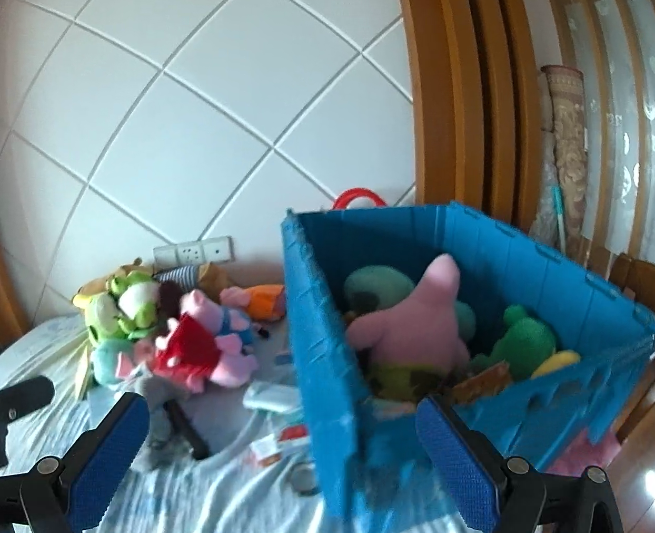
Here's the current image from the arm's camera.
What's the range from the camera to the spot at pixel (16,309)? A rough figure will do.
Approx. 77 cm
What's the range from the camera to the spot at pixel (255,401)? A rough figure will do.
Approx. 54 cm
What's the range from the camera to the spot at pixel (319,35)? A rough figure will do.
Approx. 81 cm
What's the range from the camera to the spot at pixel (66,376)? A rough figure will do.
Approx. 59 cm
What's the range from the camera to the spot at pixel (477,182)? A rough figure will do.
Approx. 93 cm
What's the range from the camera to the spot at pixel (43,183)? A rough figure will do.
Approx. 74 cm
Could you tell me how far apart the spot at pixel (319,35) and the spot at pixel (16,309) really are? A rough figure will do.
Approx. 140 cm
How far into the scene is the spot at pixel (466,231), counting from the camera? A rough figure will do.
Approx. 67 cm
